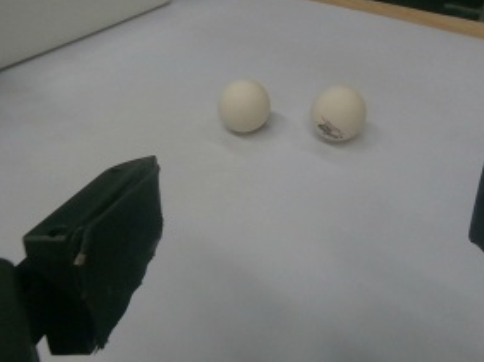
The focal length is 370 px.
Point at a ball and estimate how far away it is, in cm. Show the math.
Pixel: (245, 103)
Endpoints: (243, 81), (243, 132)
Size in the image = 132 - 81 = 51 px
Actual size ≈ 3.7 cm
Depth = focal length * actual size / size in the image = 370 * 3.7 / 51 = 26.8 cm
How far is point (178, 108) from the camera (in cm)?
31.8
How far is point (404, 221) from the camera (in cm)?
22.1
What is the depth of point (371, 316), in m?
0.18
